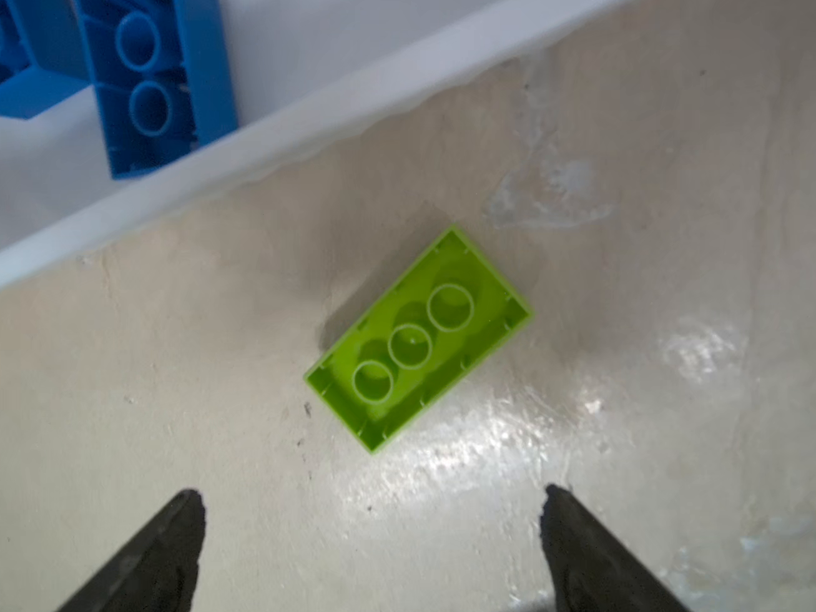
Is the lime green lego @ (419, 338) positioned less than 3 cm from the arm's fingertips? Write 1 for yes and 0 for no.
0
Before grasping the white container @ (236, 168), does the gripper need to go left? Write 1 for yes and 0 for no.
1
